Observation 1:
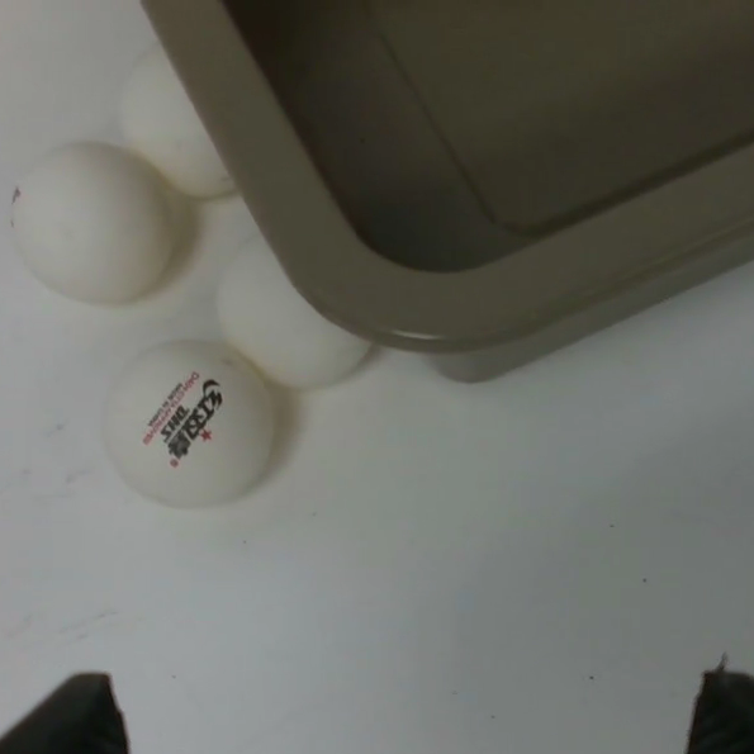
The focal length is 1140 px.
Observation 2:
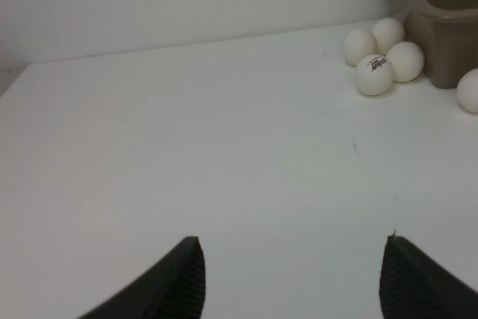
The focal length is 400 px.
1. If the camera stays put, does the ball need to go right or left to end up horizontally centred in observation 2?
left
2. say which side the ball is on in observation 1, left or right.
left
